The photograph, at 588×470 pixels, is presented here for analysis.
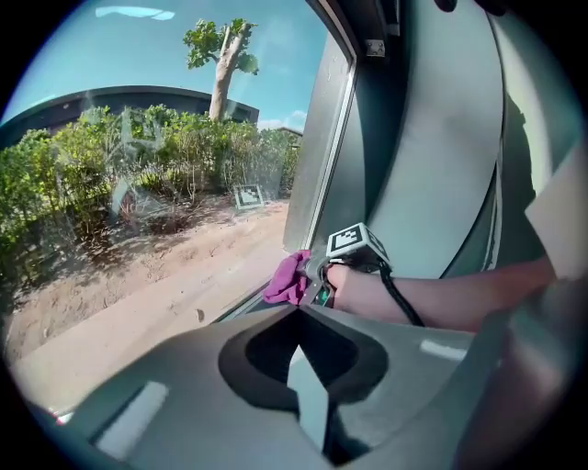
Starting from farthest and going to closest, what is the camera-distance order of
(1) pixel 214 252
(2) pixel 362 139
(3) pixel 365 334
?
(1) pixel 214 252 → (2) pixel 362 139 → (3) pixel 365 334

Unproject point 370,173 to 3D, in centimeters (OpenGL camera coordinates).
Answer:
(15.9, 13.6, -25.9)

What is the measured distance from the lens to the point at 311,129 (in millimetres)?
324

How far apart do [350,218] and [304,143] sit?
25.5 cm

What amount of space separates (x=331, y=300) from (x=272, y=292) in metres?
0.131

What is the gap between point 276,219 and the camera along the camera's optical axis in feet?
3.374

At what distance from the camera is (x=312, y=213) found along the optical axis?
36.4 centimetres

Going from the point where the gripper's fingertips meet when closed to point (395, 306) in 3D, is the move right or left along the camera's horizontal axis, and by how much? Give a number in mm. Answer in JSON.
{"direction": "right", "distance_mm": 111}

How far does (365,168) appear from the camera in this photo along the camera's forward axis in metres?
0.256

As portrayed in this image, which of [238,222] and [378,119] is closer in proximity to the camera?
[378,119]

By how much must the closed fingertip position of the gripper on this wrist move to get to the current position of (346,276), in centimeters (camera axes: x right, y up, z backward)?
(6.3, -0.3, -7.4)

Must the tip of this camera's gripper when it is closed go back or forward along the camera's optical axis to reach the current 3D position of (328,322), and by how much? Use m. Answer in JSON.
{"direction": "back", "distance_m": 0.034}

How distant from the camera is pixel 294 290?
25.9 centimetres

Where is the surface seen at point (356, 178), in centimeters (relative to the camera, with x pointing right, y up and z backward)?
(13.0, 12.6, -27.4)

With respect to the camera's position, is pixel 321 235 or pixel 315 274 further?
pixel 321 235

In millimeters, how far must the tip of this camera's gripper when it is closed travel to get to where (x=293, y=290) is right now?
159

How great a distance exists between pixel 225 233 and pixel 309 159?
643mm

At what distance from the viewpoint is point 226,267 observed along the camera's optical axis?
440 millimetres

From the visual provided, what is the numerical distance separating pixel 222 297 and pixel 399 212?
485mm

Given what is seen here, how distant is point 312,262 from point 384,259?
0.107m

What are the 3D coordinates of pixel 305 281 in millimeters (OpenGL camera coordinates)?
(18, -88, -264)

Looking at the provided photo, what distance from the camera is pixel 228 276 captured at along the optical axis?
403mm

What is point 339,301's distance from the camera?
176mm

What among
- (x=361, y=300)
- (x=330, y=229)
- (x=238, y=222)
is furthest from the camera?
(x=238, y=222)

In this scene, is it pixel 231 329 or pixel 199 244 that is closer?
pixel 231 329

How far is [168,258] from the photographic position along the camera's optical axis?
0.506m

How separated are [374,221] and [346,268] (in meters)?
0.184
